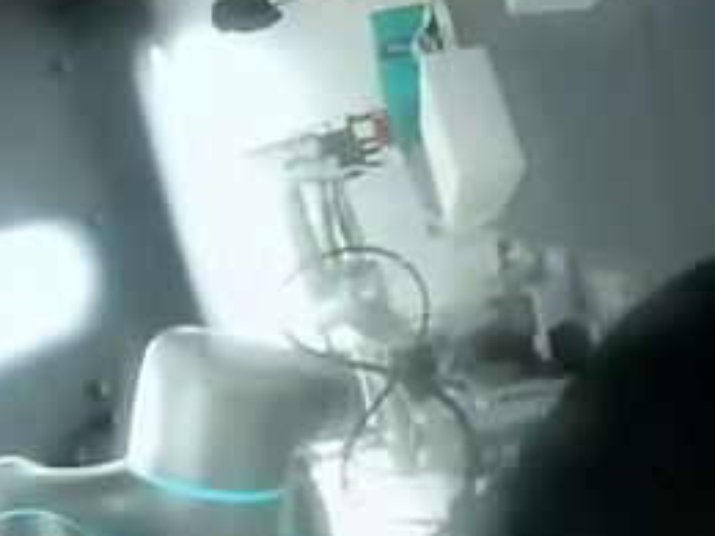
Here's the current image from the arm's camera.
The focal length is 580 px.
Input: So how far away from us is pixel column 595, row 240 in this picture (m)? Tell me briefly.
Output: Approximately 0.84 meters.
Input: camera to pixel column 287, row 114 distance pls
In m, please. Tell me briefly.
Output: Roughly 4.48 meters.
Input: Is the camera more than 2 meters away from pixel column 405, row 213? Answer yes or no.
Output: yes
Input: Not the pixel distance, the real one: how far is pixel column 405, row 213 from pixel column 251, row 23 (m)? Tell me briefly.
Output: I'd say 2.04 meters.
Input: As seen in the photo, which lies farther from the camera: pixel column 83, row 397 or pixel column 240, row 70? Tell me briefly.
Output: Pixel column 240, row 70.
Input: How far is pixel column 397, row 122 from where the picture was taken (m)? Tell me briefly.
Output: The depth is 2.00 meters.
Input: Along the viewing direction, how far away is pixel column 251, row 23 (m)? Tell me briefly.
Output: About 4.41 meters from the camera.
